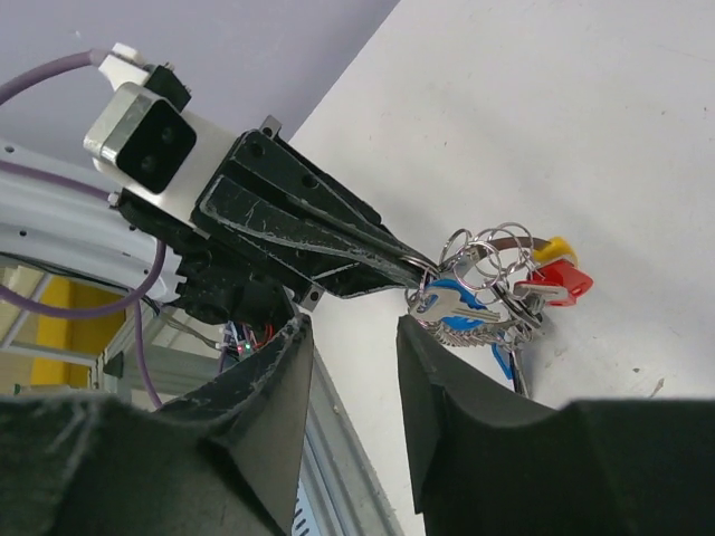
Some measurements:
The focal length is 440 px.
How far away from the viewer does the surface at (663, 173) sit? 33.5 centimetres
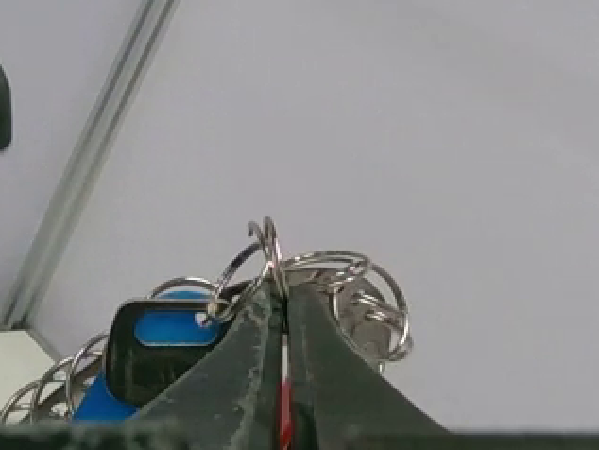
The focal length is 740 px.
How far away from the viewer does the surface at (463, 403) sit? 66.4 centimetres
